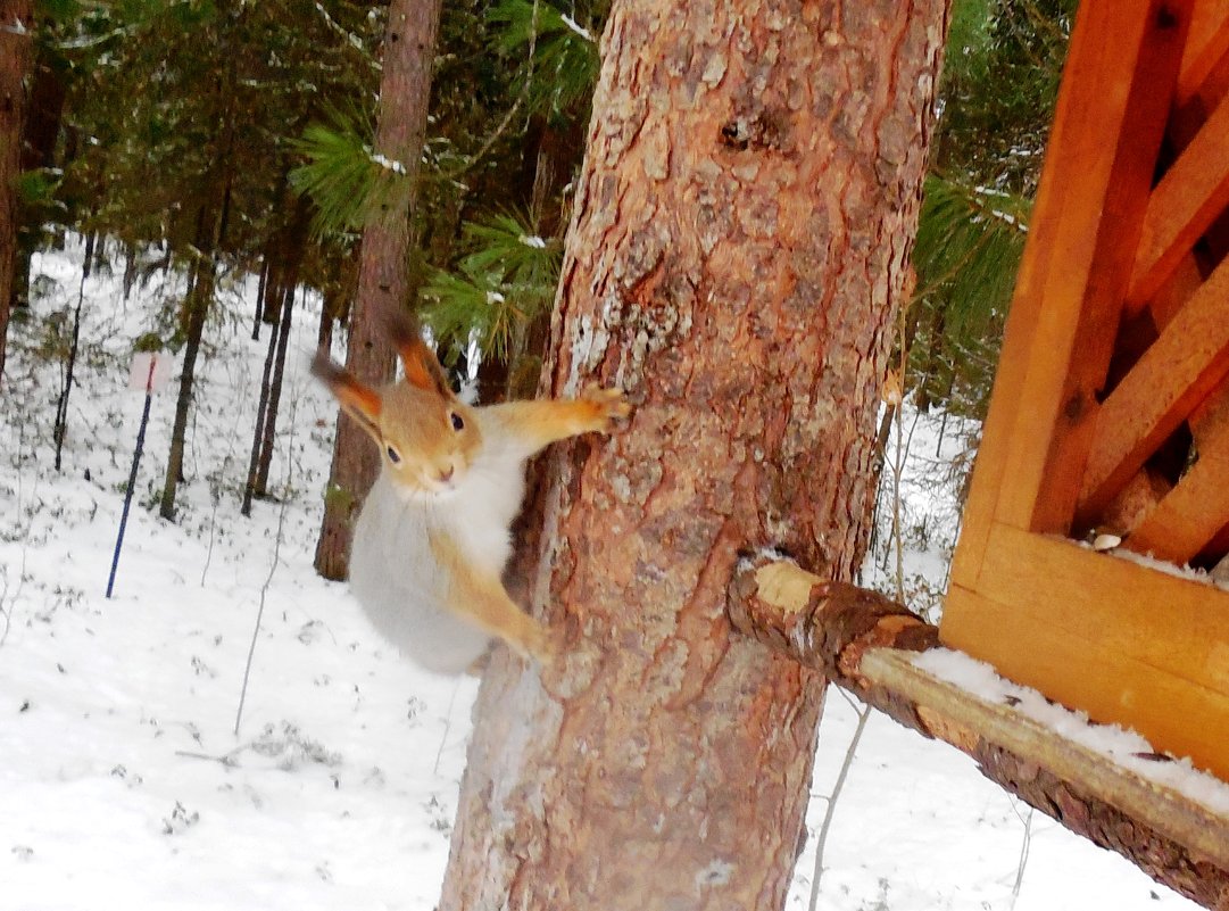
Q: Estimate how far from the lens the squirrel at pixel <448, 503> is.
A: ~32.7 in.
Q: please estimate depth for the cut branch stub at pixel <820, 618>
A: ~27.0 in.
Q: Need depth of point <827, 597> from the camera.
A: ~27.2 in.
Q: depth from camera for point <923, 10>
A: ~29.2 in.
Q: depth from camera for point <700, 657>
A: ~29.5 in.
Q: How long would a straight line from point <827, 597> to the squirrel at pixel <448, 503> be?
A: ~10.1 in.
